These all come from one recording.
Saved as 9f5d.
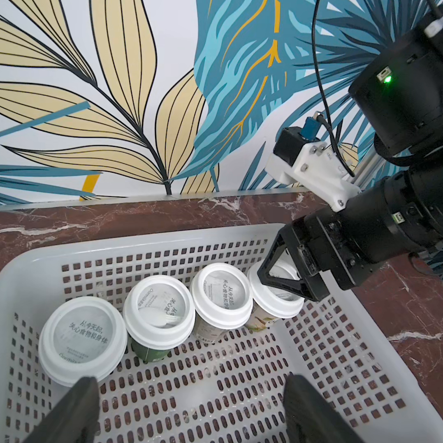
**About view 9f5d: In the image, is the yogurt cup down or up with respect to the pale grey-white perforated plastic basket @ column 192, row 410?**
up

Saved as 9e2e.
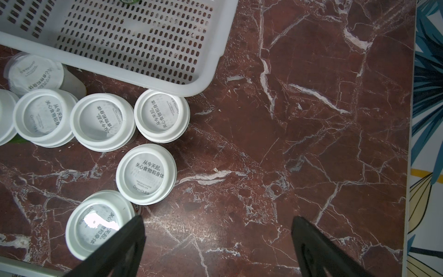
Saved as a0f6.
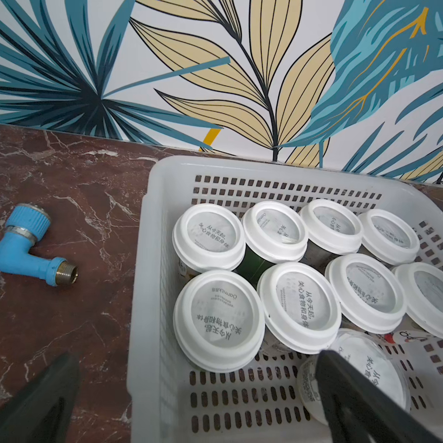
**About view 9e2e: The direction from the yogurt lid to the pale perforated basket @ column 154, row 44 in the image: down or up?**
up

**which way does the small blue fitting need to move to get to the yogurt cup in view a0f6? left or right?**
right

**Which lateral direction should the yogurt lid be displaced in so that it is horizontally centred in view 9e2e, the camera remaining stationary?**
right

